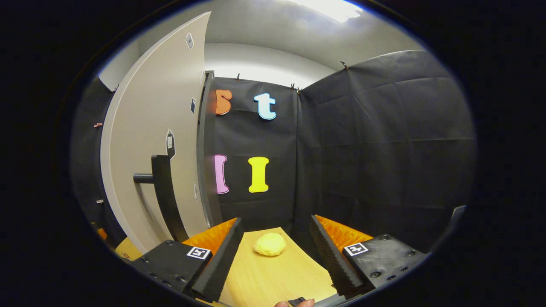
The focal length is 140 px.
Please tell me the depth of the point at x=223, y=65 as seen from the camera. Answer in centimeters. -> Around 87.1 centimeters.
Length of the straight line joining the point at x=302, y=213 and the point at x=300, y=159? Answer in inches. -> Roughly 19.7 inches in a straight line.
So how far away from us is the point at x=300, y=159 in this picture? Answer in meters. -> Its depth is about 1.076 meters.
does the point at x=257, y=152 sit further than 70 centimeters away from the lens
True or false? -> True
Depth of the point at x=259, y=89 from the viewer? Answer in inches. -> Maybe 39.8 inches.
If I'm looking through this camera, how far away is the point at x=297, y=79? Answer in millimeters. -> The point at x=297, y=79 sits about 1274 millimeters away.
